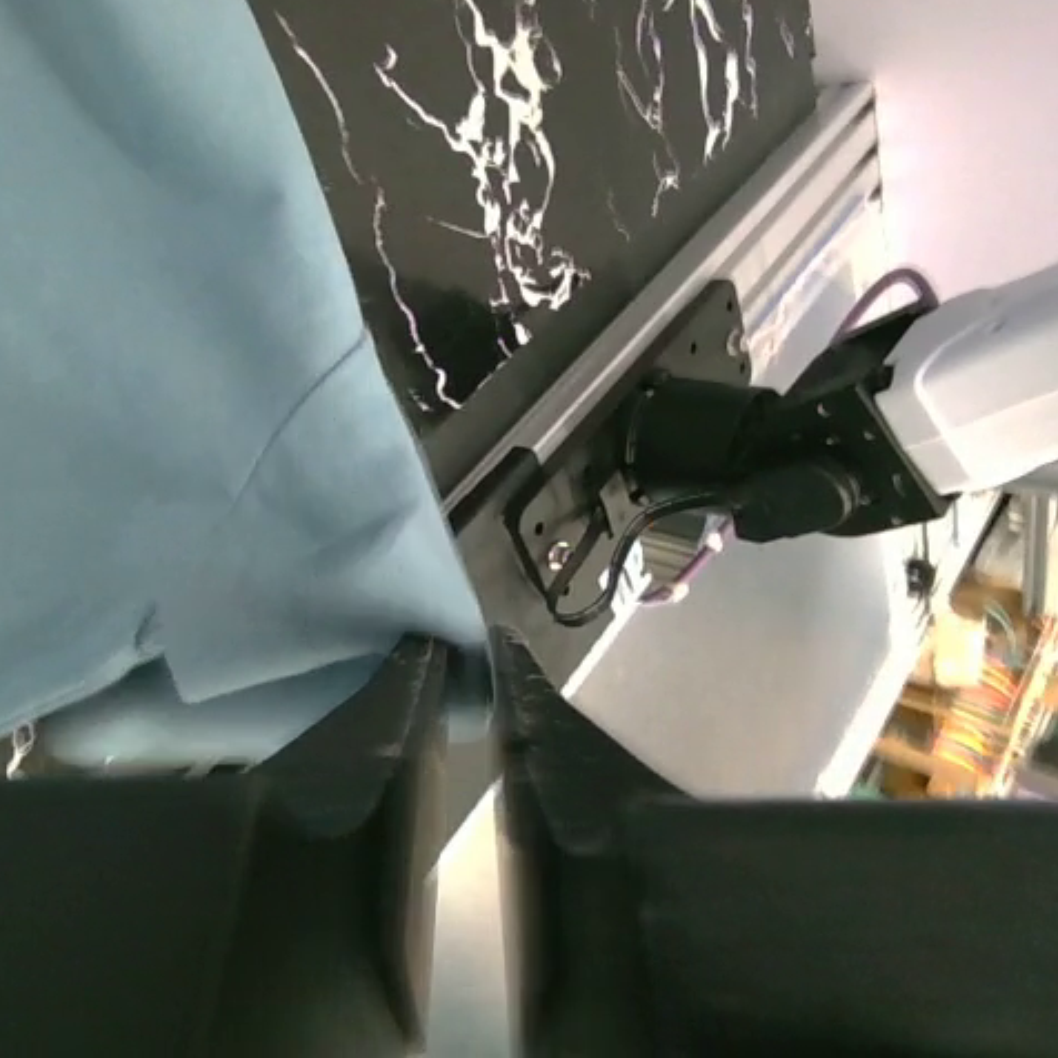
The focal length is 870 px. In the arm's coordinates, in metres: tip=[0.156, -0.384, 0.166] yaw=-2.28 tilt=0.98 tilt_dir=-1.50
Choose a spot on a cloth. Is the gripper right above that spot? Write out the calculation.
Cloth: at (87, 436)
Where the gripper would land: (100, 513)
Error right in the image: about -0.003 m
Error up in the image: about 0.021 m
Image right, in the arm's axes = (cos(yaw), sin(yaw)) = (cos(-2.28), sin(-2.28)) = (-0.651, -0.759)
Image up, in the arm's axes = (-sin(yaw), cos(yaw)) = (0.759, -0.651)
Move = error right * image right + error up * image up = -0.003 * (-0.651, -0.759) + 0.021 * (0.759, -0.651) = (0.018, -0.011) m
Target = tip + move = (0.156, -0.384) + (0.018, -0.011) = (0.174, -0.395) m
Distance to move = sqrt(0.018^2 + (-0.011)^2) = 0.021 m
Lined up (within 0.02 m)? 0.021 >= 0.02, so no
